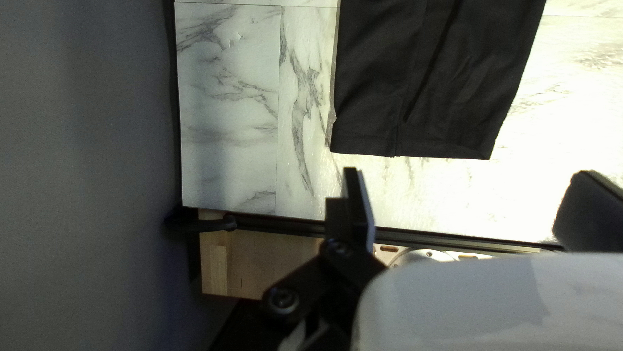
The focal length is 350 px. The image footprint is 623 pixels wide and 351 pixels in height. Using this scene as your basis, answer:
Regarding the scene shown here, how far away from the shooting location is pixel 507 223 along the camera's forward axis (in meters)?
0.517

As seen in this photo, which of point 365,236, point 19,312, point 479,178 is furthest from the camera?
point 479,178

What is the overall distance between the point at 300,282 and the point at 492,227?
50.5 cm

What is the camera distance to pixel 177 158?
1.858 feet

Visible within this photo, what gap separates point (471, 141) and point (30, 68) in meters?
0.510

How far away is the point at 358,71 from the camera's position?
47.9 cm

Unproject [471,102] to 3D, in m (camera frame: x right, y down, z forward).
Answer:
(0.215, -0.110, 0.475)

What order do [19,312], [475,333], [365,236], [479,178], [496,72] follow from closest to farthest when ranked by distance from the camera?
1. [475,333]
2. [365,236]
3. [19,312]
4. [496,72]
5. [479,178]

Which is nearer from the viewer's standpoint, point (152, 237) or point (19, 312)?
point (19, 312)

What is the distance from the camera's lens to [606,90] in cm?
45.4

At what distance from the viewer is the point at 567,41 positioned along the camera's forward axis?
446 mm

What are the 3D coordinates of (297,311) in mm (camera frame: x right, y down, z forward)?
(-4, 33, 90)

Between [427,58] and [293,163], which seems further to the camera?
[293,163]

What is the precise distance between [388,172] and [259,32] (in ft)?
0.898

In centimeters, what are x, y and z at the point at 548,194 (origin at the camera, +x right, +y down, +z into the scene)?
(33.5, 1.5, 49.8)

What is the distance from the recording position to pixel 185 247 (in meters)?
0.623

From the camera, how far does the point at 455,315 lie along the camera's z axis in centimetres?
6.5

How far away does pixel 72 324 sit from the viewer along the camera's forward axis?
0.395m

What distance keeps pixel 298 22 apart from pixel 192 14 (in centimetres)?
15.4

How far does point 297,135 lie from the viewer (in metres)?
0.528

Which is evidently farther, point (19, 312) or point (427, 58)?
point (427, 58)

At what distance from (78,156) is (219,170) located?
8.11 inches

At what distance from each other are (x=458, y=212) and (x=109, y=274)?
0.489 metres
